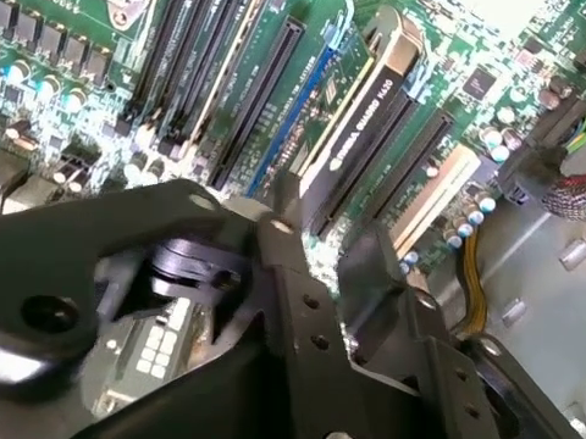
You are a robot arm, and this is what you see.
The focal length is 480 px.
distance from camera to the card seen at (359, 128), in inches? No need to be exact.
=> The depth is 6 in.
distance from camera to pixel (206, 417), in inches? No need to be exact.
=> The depth is 3 in.
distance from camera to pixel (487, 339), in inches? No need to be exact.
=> The depth is 5 in.
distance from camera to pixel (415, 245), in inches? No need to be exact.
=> The depth is 10 in.
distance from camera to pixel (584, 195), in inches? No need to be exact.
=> The depth is 7 in.
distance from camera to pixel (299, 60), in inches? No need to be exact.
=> The depth is 9 in.
